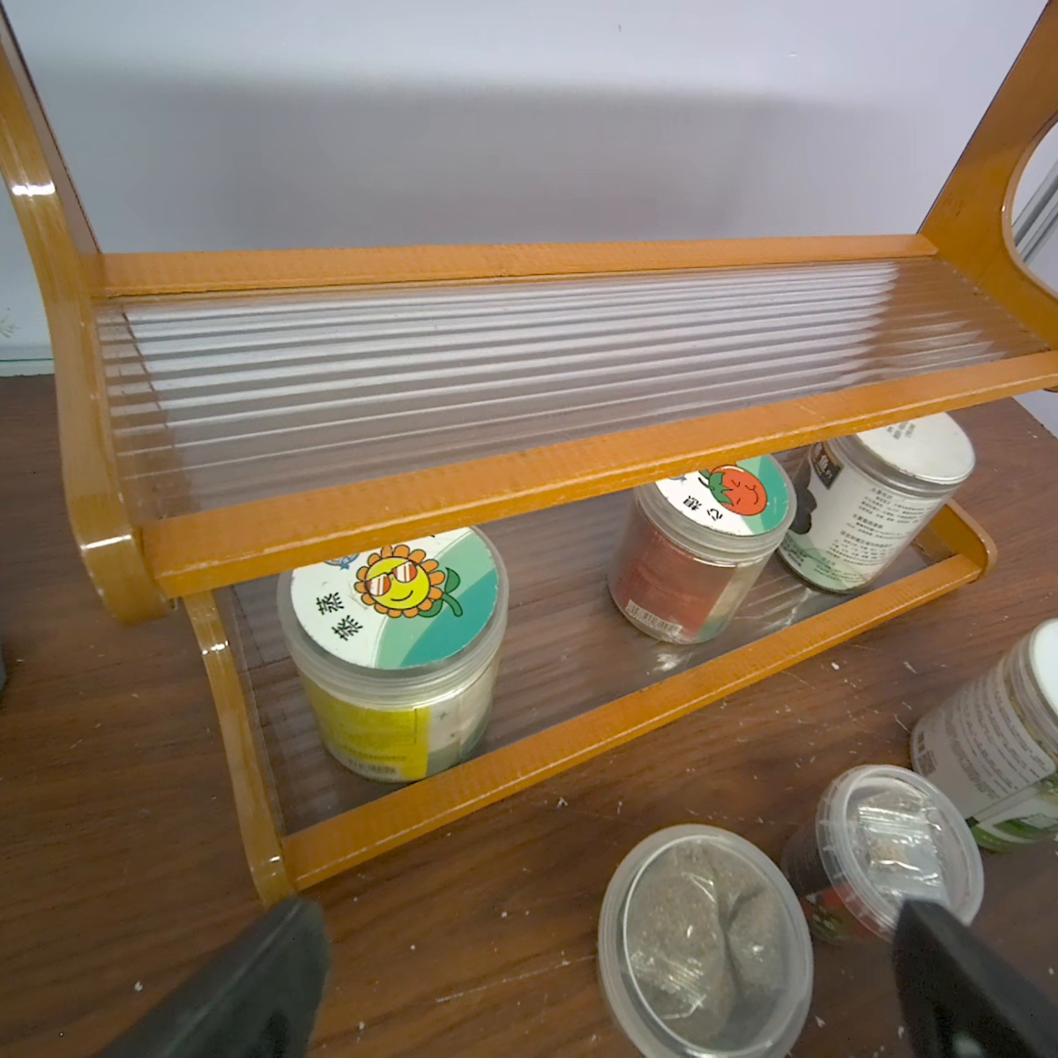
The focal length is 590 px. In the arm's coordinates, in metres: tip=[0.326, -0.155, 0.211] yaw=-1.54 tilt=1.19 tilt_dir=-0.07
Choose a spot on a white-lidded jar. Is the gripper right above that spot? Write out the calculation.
White-lidded jar: pixel (878, 479)
Going straight down, the gripper lands at: (494, 1036)
Gap right in the picture ≈ 0.181 m
Gap up in the picture ≈ 0.233 m
Picture right, in the arm's axes = (cos(yaw), sin(yaw)) = (cos(-1.54), sin(-1.54)) = (0.031, -1.000)
Picture up, in the arm's axes = (-sin(yaw), cos(yaw)) = (1.000, 0.031)
Move = gap right * picture right + gap up * picture up = 0.181 * (0.031, -1.000) + 0.233 * (1.000, 0.031) = (0.239, -0.174) m
New position = tip + move = (0.326, -0.155) + (0.239, -0.174) = (0.565, -0.329) m
Length of the move = sqrt(0.239^2 + (-0.174)^2) = 0.296 m
Lined up (within 0.02 m)? 0.296 >= 0.02, so no
